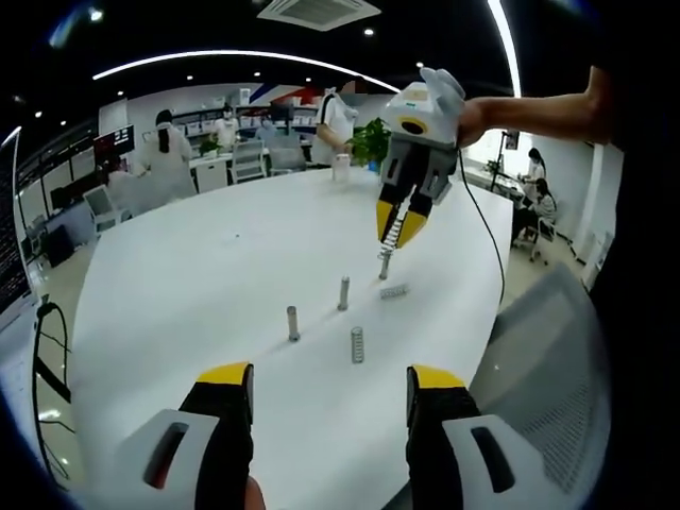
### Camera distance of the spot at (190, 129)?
380.5 centimeters

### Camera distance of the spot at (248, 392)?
8.6 centimeters

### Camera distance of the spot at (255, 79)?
414.1 centimeters

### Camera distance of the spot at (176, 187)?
102.1 centimeters

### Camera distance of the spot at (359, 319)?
33.4 centimeters

